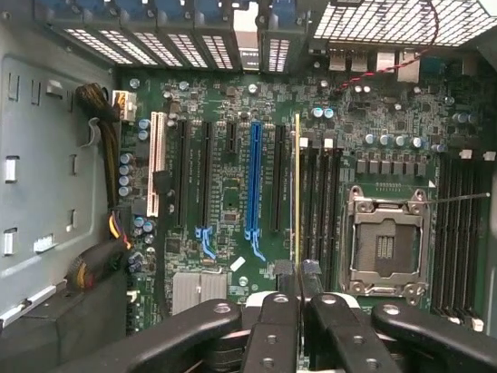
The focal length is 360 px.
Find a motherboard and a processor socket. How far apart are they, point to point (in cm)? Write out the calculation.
Motherboard: pixel (287, 168), depth ≈ 30.6 cm
Processor socket: pixel (385, 232), depth ≈ 30.7 cm
Gap across the image ≈ 10.2 cm
Depth gap = 30.7 - 30.6 = 0.1 cm
Total distance = √(gap across the image² + depth gap²) = √(10.2² + 0.1²) = 10.2 cm
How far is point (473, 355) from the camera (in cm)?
8.2
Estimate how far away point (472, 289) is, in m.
0.309
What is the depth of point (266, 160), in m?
0.306
